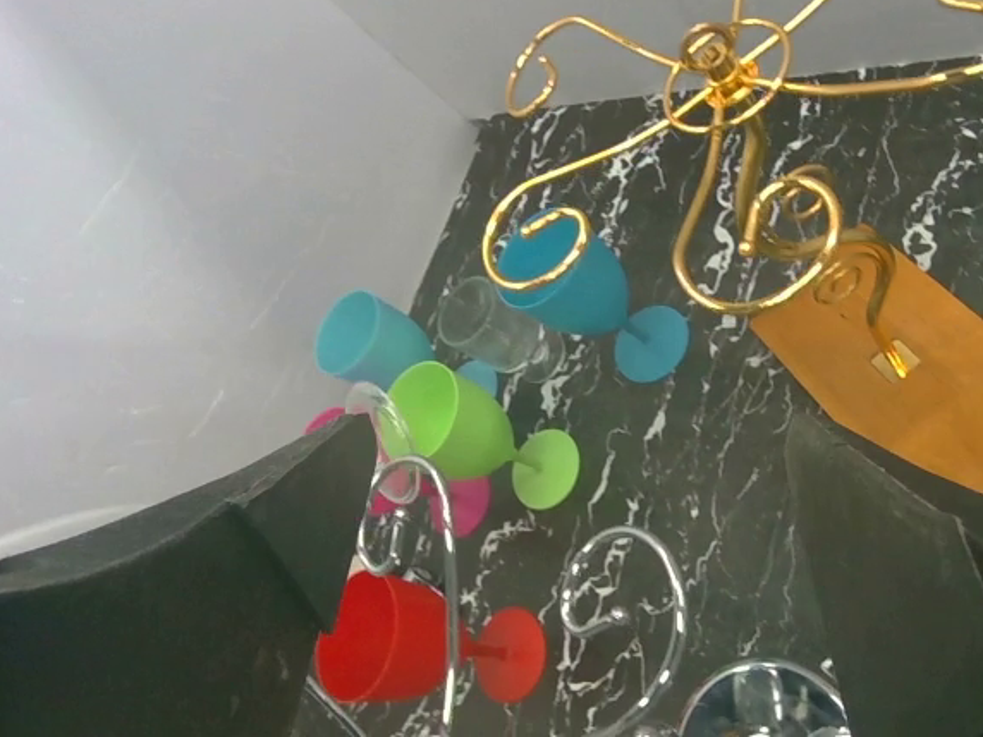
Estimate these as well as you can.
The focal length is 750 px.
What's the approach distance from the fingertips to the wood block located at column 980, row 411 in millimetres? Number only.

184

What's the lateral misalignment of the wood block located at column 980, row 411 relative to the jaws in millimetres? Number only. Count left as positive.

-257

